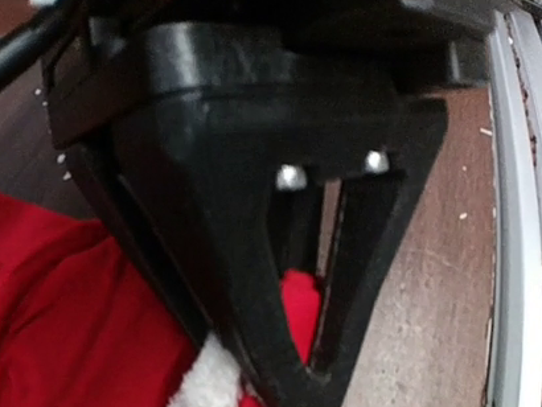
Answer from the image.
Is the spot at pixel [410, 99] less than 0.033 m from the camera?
No
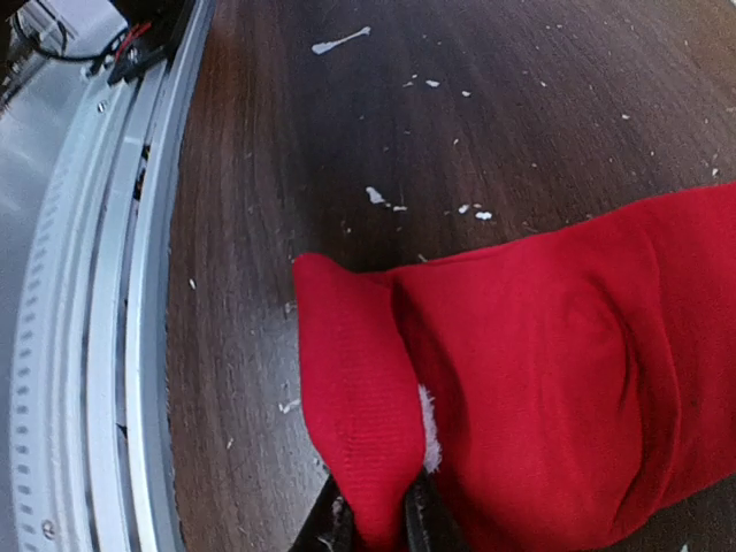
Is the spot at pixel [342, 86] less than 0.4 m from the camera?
Yes
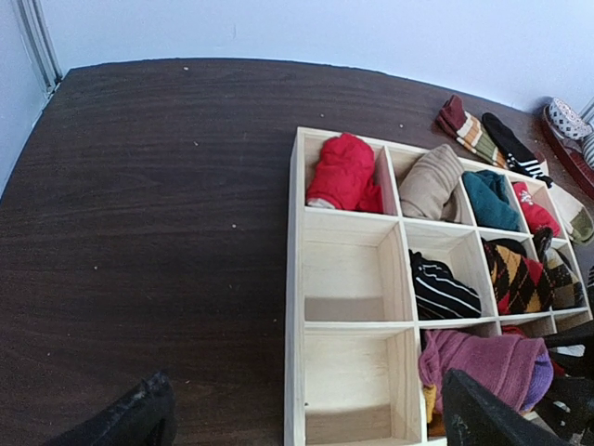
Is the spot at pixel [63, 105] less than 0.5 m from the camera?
Yes
